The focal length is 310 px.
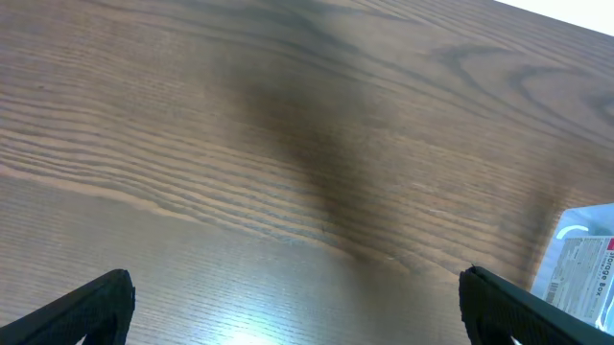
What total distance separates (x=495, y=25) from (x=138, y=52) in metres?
0.426

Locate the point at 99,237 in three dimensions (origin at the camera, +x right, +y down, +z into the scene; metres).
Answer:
(-0.200, 0.061, 0.294)

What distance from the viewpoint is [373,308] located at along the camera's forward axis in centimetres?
31.3

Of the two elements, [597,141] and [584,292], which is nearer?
[584,292]

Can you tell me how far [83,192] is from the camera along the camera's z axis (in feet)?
0.982

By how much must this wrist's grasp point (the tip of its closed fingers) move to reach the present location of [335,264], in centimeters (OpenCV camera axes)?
(2.7, 5.8, 22.0)

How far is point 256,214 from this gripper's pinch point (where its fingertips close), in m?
0.226

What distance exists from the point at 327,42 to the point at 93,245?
0.321 meters

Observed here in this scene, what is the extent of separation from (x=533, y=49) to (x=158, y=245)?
19.47 inches

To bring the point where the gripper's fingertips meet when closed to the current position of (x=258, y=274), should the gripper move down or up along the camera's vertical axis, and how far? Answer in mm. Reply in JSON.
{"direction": "down", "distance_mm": 66}

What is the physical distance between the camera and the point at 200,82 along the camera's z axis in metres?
0.332

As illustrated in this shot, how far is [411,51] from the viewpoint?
1.210 ft

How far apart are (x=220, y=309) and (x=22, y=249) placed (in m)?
0.190

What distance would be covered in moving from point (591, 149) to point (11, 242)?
0.632 m

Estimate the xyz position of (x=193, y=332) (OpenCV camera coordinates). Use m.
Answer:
(-0.108, 0.149, 0.289)

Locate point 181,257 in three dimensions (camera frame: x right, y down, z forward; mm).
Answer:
(-123, 81, 299)

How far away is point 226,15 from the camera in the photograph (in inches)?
13.75

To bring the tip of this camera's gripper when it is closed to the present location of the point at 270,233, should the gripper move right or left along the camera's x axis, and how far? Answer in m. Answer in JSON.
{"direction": "left", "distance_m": 0.038}

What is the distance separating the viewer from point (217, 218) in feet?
1.016

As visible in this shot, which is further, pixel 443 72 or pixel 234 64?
pixel 443 72

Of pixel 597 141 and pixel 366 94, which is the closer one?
pixel 366 94

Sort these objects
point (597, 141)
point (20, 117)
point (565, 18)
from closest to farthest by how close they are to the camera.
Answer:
1. point (20, 117)
2. point (597, 141)
3. point (565, 18)

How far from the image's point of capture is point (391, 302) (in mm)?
315

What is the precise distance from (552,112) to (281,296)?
38.5 centimetres

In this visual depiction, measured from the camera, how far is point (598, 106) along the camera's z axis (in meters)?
0.386

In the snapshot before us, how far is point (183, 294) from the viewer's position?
0.965 ft

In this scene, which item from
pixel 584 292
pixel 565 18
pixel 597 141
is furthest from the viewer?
pixel 565 18
